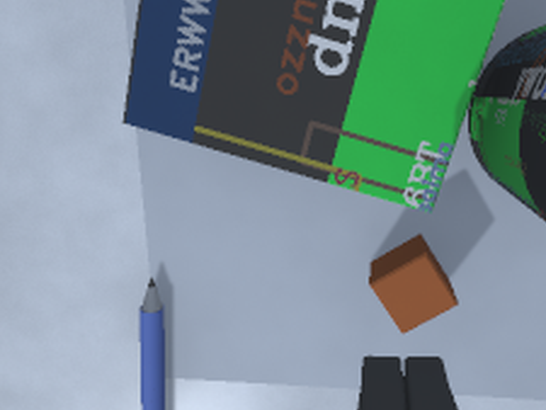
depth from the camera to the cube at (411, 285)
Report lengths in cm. 16.5 centimeters
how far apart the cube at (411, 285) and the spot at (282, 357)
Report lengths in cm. 8.0 centimeters
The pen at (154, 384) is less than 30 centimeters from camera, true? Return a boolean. true
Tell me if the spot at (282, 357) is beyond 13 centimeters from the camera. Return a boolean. true
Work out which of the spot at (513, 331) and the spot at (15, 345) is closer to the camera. the spot at (513, 331)
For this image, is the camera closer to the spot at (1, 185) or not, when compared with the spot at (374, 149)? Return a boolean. false
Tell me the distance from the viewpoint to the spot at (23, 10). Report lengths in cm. 20.3 centimeters
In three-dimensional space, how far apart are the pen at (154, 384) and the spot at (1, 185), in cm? 10.9 centimeters
